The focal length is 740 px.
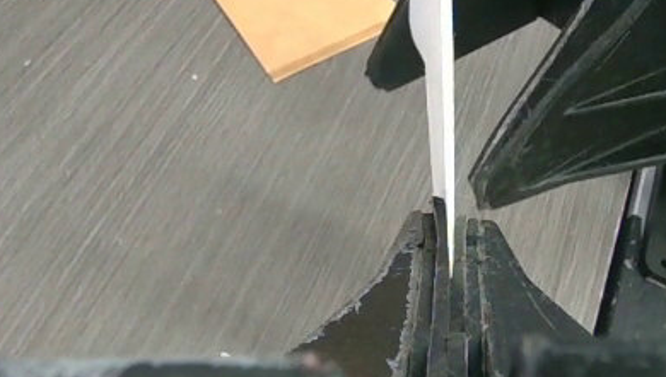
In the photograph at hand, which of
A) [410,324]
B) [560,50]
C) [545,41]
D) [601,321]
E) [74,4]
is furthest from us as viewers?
[545,41]

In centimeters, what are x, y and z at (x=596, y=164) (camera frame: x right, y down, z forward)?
(8.1, -0.7, 21.7)

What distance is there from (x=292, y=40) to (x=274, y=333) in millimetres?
197

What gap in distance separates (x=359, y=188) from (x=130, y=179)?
0.130 m

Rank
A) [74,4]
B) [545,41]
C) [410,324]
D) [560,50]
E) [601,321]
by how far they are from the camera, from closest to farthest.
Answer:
[410,324] < [560,50] < [601,321] < [74,4] < [545,41]

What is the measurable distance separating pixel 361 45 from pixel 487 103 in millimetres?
97

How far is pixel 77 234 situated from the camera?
1.370 feet

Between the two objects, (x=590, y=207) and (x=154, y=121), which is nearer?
(x=154, y=121)

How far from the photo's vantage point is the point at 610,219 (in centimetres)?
48.4

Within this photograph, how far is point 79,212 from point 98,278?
39mm

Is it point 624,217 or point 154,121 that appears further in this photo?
point 624,217

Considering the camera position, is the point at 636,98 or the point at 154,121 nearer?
the point at 636,98

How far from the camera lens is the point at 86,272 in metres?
0.409

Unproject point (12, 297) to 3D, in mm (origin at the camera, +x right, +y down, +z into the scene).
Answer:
(-153, 52, 398)

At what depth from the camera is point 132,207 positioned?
0.429 m

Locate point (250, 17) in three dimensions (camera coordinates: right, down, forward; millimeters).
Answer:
(-53, -114, 500)

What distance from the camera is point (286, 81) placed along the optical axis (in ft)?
1.591

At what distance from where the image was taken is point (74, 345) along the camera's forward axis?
39.3cm

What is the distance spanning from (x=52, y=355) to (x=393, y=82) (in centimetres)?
22.1

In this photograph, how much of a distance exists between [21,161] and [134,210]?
6.4cm

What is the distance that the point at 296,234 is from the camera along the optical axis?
439 mm

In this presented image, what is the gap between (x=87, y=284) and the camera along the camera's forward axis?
16.03 inches

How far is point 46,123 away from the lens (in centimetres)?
44.2
